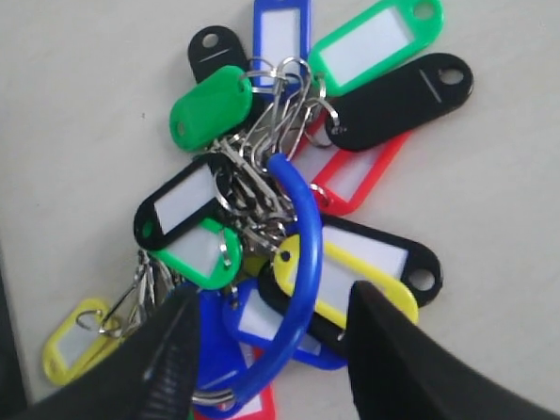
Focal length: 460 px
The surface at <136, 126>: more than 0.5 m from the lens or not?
no

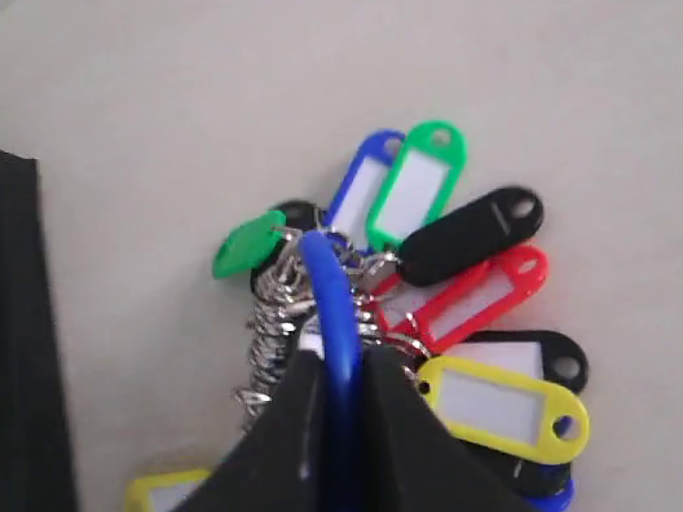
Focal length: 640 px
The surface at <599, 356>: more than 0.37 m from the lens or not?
no

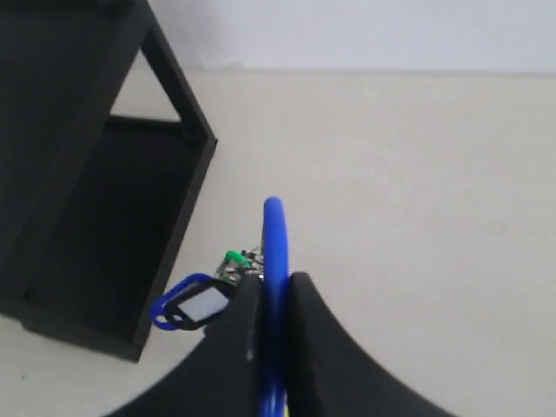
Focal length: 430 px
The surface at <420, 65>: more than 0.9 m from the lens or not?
no

